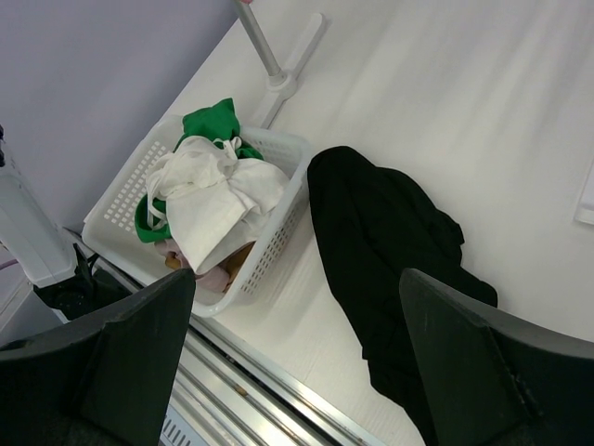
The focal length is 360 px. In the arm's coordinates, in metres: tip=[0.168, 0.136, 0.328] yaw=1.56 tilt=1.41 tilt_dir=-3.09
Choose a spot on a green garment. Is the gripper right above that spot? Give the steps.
Green garment: pixel (213, 123)
Going straight down, the gripper lands at: (413, 376)
Error right in the image ≈ -0.214 m
Error up in the image ≈ 0.352 m
Image right, in the arm's axes = (cos(yaw), sin(yaw)) = (cos(1.56), sin(1.56)) = (0.011, 1.000)
Image up, in the arm's axes = (-sin(yaw), cos(yaw)) = (-1.000, 0.011)
Move = error right * image right + error up * image up = -0.214 * (0.011, 1.000) + 0.352 * (-1.000, 0.011) = (-0.354, -0.210) m
New position = tip + move = (0.168, 0.136) + (-0.354, -0.210) = (-0.186, -0.074) m
Length of the move = sqrt((-0.354)^2 + (-0.210)^2) = 0.412 m
Lined up (within 0.02 m)? 0.412 >= 0.02, so no
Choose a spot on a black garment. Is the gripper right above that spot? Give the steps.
Black garment: pixel (378, 227)
Going straight down, the gripper lands at: (413, 376)
Error right in the image ≈ -0.011 m
Error up in the image ≈ 0.177 m
Image right, in the arm's axes = (cos(yaw), sin(yaw)) = (cos(1.56), sin(1.56)) = (0.011, 1.000)
Image up, in the arm's axes = (-sin(yaw), cos(yaw)) = (-1.000, 0.011)
Move = error right * image right + error up * image up = -0.011 * (0.011, 1.000) + 0.177 * (-1.000, 0.011) = (-0.177, -0.009) m
New position = tip + move = (0.168, 0.136) + (-0.177, -0.009) = (-0.009, 0.127) m
Length of the move = sqrt((-0.177)^2 + (-0.009)^2) = 0.177 m
Lined up (within 0.02 m)? 0.177 >= 0.02, so no
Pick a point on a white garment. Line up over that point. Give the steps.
White garment: pixel (221, 197)
Going straight down, the gripper lands at: (413, 376)
Error right in the image ≈ -0.189 m
Error up in the image ≈ 0.213 m
Image right, in the arm's axes = (cos(yaw), sin(yaw)) = (cos(1.56), sin(1.56)) = (0.011, 1.000)
Image up, in the arm's axes = (-sin(yaw), cos(yaw)) = (-1.000, 0.011)
Move = error right * image right + error up * image up = -0.189 * (0.011, 1.000) + 0.213 * (-1.000, 0.011) = (-0.215, -0.187) m
New position = tip + move = (0.168, 0.136) + (-0.215, -0.187) = (-0.047, -0.051) m
Length of the move = sqrt((-0.215)^2 + (-0.187)^2) = 0.285 m
Already lined up (within 0.02 m)? 0.285 >= 0.02, so no
